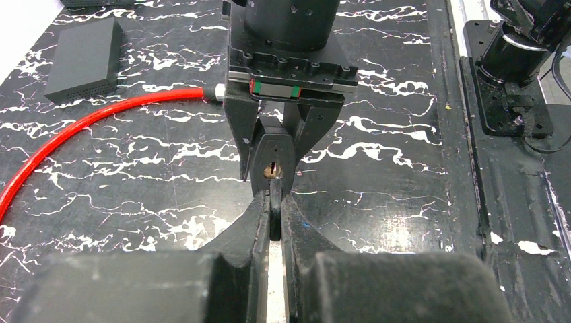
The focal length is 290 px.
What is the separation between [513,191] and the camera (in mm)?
308

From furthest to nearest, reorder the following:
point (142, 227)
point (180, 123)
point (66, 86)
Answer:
point (66, 86)
point (180, 123)
point (142, 227)

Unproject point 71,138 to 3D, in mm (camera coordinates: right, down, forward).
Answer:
(-303, -37, 417)

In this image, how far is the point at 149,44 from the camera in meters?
0.503

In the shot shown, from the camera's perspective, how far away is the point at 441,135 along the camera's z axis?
1.157ft

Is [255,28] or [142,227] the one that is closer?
[255,28]

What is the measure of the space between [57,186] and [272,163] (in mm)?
342

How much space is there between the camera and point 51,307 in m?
0.029

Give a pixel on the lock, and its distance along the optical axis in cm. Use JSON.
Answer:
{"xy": [271, 151], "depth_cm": 19.0}

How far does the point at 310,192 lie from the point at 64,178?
32.6cm

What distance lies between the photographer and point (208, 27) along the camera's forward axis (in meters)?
0.505

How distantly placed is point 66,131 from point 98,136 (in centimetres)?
4.8

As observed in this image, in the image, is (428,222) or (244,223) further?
(428,222)

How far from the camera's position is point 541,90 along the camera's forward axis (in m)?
0.353

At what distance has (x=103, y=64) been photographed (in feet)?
1.489

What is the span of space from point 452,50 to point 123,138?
19.09 inches

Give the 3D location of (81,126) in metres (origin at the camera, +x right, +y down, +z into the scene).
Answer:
(-0.290, -0.056, 0.420)

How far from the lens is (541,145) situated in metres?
0.325
